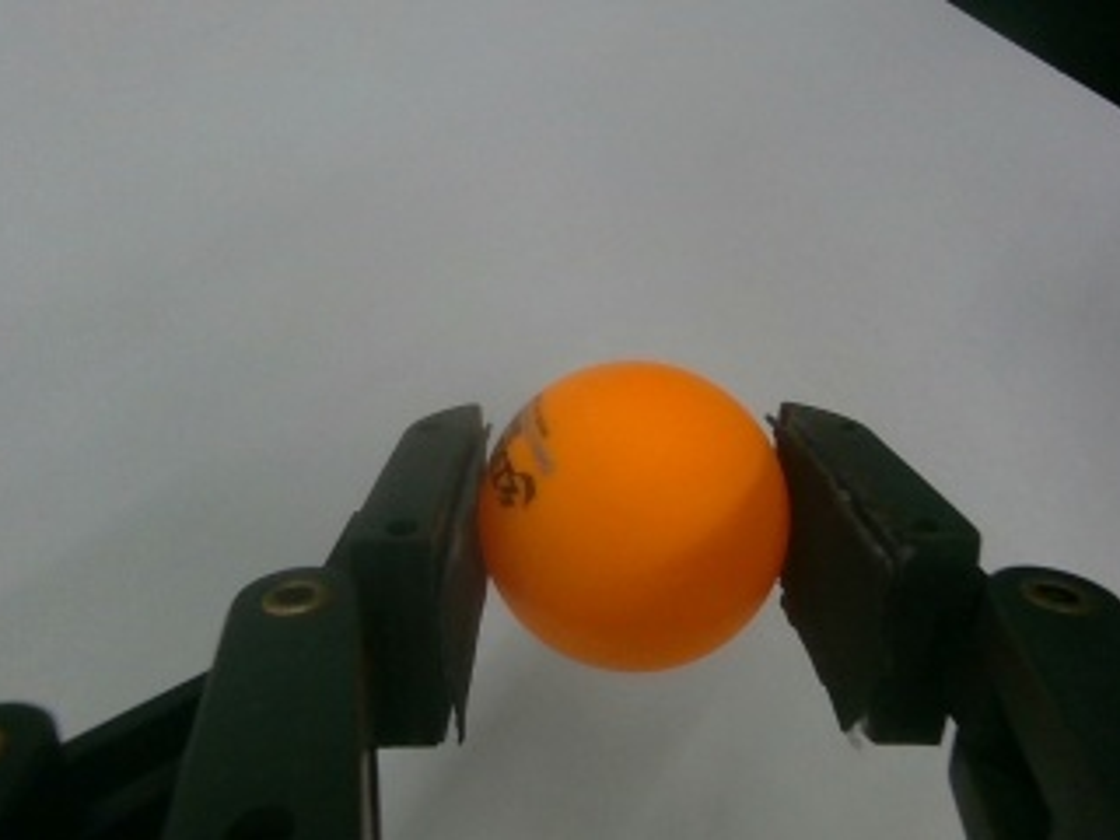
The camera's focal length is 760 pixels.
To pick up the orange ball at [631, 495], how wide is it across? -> About 3.2 centimeters across.
